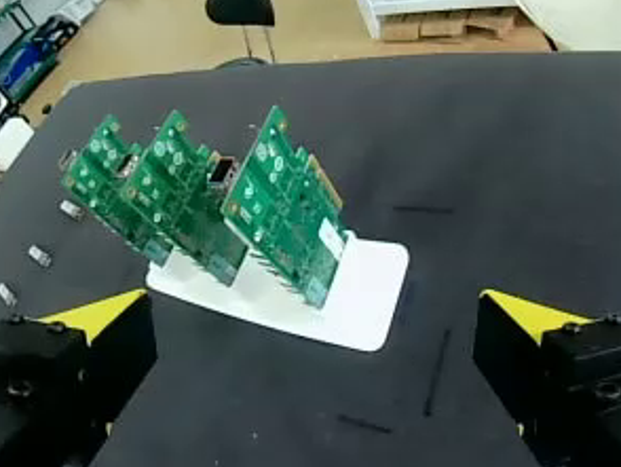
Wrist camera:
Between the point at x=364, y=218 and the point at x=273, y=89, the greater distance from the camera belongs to the point at x=273, y=89.
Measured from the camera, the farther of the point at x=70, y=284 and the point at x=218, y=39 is the point at x=218, y=39.
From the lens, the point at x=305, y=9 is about 2052mm away.
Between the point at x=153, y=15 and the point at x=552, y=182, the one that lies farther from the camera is the point at x=153, y=15.
